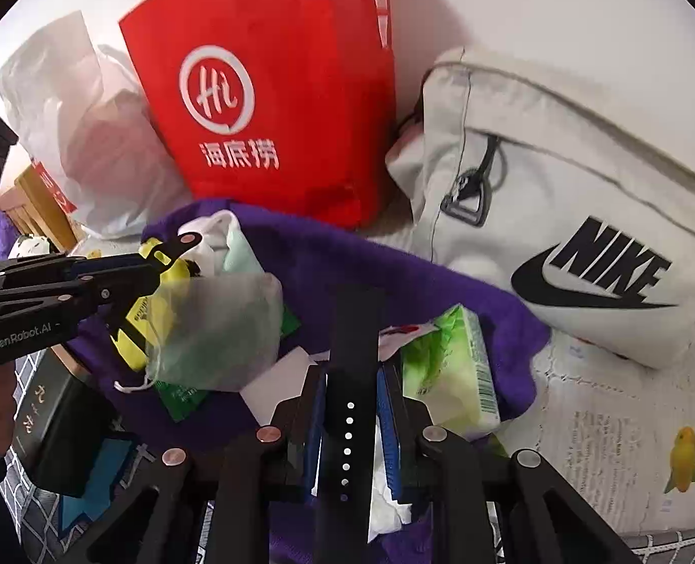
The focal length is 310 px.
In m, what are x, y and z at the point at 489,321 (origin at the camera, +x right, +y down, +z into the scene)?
(0.096, 0.026, 0.193)

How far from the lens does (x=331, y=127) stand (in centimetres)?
20.5

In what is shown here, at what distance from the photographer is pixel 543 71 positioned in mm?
139

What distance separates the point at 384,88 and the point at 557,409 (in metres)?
0.289

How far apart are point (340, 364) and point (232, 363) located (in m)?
0.119

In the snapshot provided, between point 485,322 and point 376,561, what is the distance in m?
0.165

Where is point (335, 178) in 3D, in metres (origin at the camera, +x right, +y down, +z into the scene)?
(-0.010, -0.083, 0.240)

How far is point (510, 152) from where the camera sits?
0.166 meters

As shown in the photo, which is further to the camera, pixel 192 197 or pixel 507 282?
pixel 192 197

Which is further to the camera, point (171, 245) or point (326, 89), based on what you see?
point (171, 245)

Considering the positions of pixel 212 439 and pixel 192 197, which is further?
pixel 192 197

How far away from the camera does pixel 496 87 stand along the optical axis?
0.513 ft

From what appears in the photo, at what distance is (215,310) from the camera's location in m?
0.220

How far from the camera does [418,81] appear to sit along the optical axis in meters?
0.258

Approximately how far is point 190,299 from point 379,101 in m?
0.222

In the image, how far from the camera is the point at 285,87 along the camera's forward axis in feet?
0.612

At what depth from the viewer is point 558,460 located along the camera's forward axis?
147 millimetres
